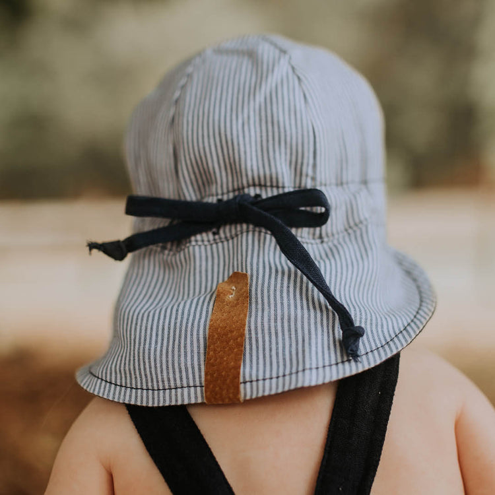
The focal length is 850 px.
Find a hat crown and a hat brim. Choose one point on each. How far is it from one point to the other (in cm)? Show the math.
Hat crown: pixel (255, 122), depth ≈ 52.3 cm
Hat brim: pixel (272, 318), depth ≈ 48.0 cm
Gap in the image plane ≈ 11.7 cm
Depth gap = 52.3 - 48.0 = 4.3 cm
Straight-line distance = √(gap in the image plane² + depth gap²) = √(11.7² + 4.3²) = 12.5 cm
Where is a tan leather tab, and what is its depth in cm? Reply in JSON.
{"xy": [227, 341], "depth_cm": 47.8}
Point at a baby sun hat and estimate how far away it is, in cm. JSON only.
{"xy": [256, 233], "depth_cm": 51.5}
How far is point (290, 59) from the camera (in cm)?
54.5
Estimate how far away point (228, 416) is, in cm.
48.8
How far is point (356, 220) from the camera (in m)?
0.535
